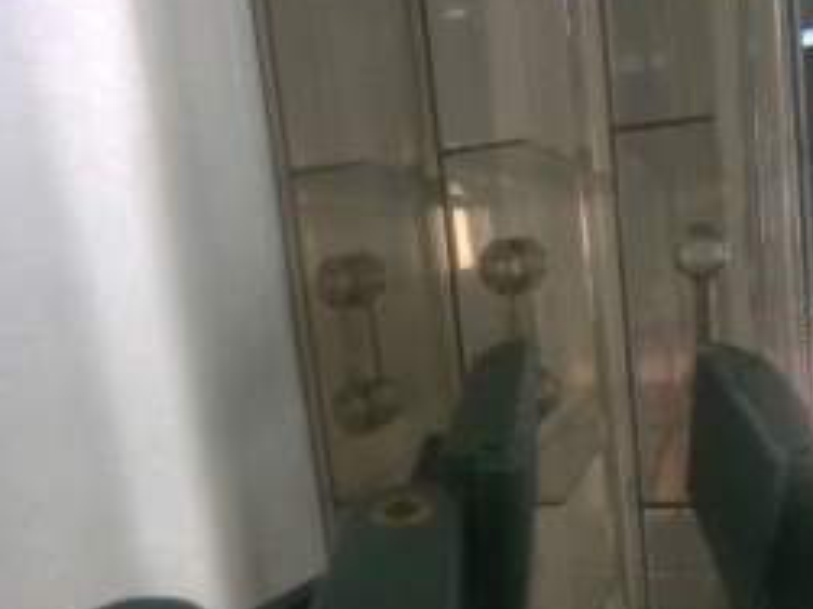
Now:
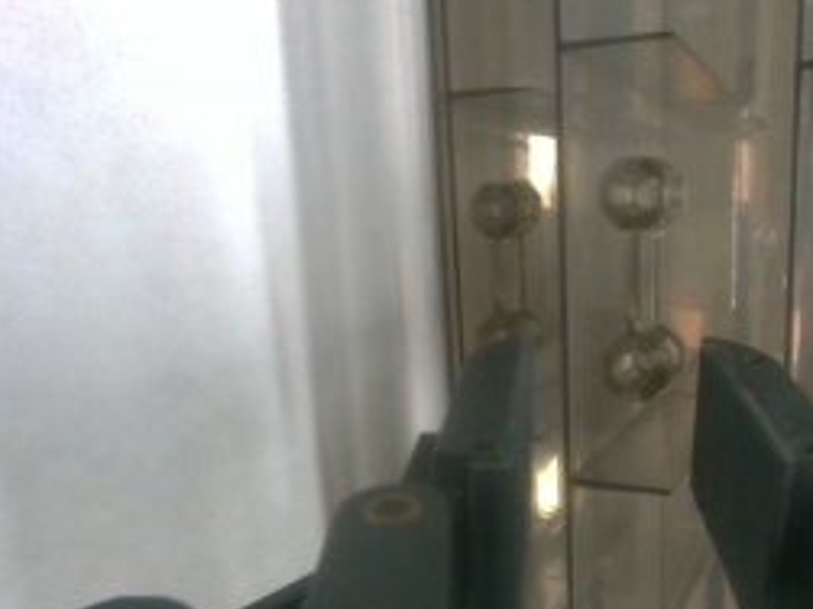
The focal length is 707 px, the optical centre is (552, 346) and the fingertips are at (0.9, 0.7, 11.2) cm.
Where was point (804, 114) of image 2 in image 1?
[621, 174]
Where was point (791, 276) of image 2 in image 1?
[626, 320]
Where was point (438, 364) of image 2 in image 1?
[301, 434]
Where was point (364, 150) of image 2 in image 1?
[204, 229]
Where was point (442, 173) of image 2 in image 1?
[289, 249]
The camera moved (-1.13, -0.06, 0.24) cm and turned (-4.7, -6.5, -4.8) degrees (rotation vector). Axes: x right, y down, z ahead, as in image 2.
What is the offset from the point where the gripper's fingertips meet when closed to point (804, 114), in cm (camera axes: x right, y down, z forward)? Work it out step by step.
Same point in image 1: (621, 174)
Lens distortion: small
With the camera's turn undone = (621, 174) rotated by (4.7, 6.5, 4.8) degrees = (723, 117)
Disparity in x = 723 - 804 = -81 px
Pixels from centre = 723 - 552 = 171 px
Depth = (focal length · move right - pixels from centre · move ahead) / disparity = (707 · (-1.13) - 171 · 0.24) / (-81) = (-798.91 - 41.04) / (-81) = -839.95 / (-81) = 10.4 cm
Right of the camera = (x - centre x) · depth / focal length = (804 - 552) · 10.4 / 707 = 3.7 cm
Down from the camera = (y - centre y) · depth / focal length = (114 - 346) · 10.4 / 707 = -3.4 cm
From the fingertips = (right, down, depth) - fingertips = (3.7, -3.4, 10.4) - (0.9, 0.7, 11.2) = (2.8, -4.1, -0.8) cm
If I closed now, would that point be between the fingertips? no
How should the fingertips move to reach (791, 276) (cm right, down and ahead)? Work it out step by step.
Same point in image 1: (626, 320)
Lens distortion: small
With the camera's turn undone = (626, 320) rotated by (4.7, 6.5, 4.8) degrees = (714, 270)
Disparity in x = 714 - 791 = -77 px
Pixels from centre = 714 - 552 = 162 px
Depth = (focal length · move right - pixels from centre · move ahead) / disparity = (707 · (-1.13) - 162 · 0.24) / (-77) = (-798.91 - 38.88) / (-77) = -837.79 / (-77) = 10.9 cm
Right of the camera = (x - centre x) · depth / focal length = (791 - 552) · 10.9 / 707 = 3.7 cm
Down from the camera = (y - centre y) · depth / focal length = (276 - 346) · 10.9 / 707 = -1.1 cm
From the fingertips = (right, down, depth) - fingertips = (3.7, -1.1, 10.9) - (0.9, 0.7, 11.2) = (2.8, -1.8, -0.3) cm
If I closed now, would that point be between the fingertips? maybe
